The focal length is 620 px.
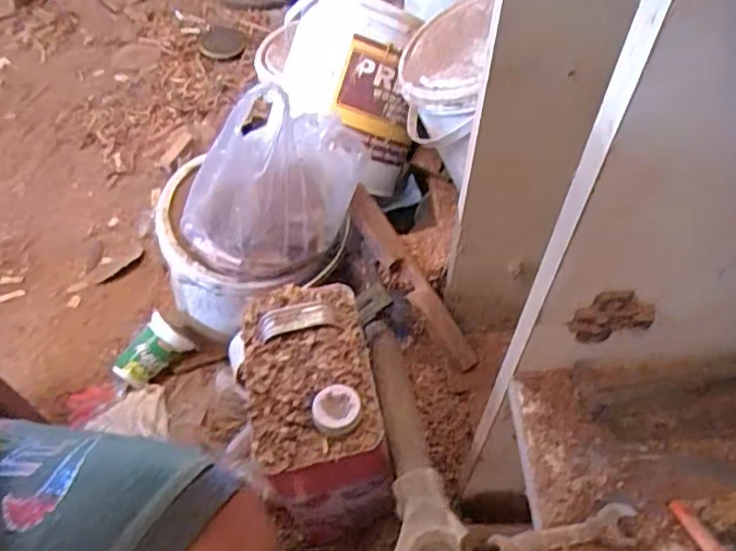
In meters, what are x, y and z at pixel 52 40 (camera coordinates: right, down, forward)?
(-0.702, -0.526, 1.431)

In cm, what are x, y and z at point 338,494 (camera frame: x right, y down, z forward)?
(-2.7, 20.3, 57.2)

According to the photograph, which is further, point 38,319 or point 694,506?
point 38,319

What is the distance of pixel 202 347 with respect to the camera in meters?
0.853

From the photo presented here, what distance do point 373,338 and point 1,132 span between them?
3.015ft

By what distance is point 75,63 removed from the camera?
4.496ft

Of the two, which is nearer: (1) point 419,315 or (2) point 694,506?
(2) point 694,506

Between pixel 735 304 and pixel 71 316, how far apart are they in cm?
87.9

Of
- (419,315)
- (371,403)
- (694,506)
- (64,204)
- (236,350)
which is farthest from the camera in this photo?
(64,204)

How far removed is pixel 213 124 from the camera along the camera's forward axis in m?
1.211

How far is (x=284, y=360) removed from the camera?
548mm

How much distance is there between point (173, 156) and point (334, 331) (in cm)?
68.7

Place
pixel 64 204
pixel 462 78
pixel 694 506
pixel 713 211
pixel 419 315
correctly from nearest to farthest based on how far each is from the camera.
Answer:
pixel 713 211 → pixel 694 506 → pixel 462 78 → pixel 419 315 → pixel 64 204

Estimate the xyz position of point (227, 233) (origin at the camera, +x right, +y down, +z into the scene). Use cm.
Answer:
(-14.3, -4.3, 64.1)

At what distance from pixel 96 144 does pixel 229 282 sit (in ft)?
2.182

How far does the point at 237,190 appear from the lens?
24.10 inches

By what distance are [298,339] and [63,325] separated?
1.732ft

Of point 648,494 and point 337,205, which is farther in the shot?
point 337,205

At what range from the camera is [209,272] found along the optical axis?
0.679 m

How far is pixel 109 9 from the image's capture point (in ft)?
5.097

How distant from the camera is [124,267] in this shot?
38.86 inches

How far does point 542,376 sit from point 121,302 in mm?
733

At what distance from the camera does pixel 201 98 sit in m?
1.256
